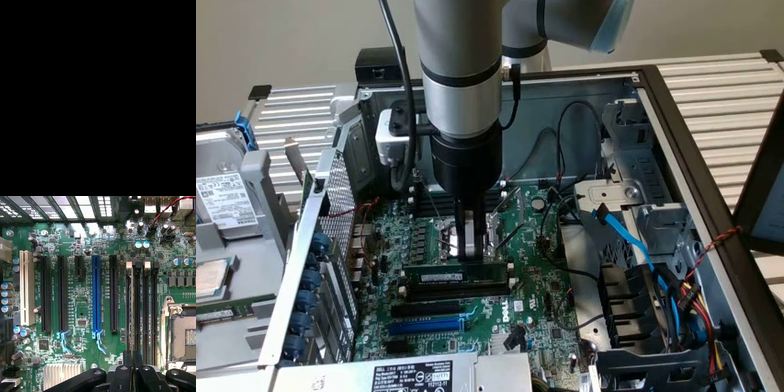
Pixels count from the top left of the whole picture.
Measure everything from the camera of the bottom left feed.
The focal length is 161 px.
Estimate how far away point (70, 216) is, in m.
0.185
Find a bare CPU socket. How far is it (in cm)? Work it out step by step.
Position in the image: (192, 337)
Edge pixels: (191, 315), (191, 361)
Apparent size = 361 - 315 = 46 px
Actual size ≈ 5.7 cm
Distance = focal length · actual size / apparent size = 161 · 5.7 / 46 = 19.9 cm
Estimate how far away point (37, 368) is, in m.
0.199
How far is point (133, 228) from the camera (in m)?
0.198
